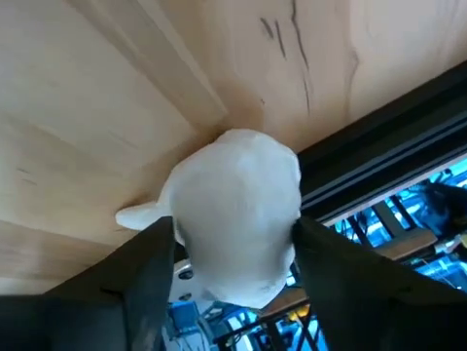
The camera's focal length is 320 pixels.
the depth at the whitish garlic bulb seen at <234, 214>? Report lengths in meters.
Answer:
~0.10 meters
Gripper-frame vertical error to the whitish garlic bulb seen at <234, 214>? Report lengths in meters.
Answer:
up: 0.01 meters
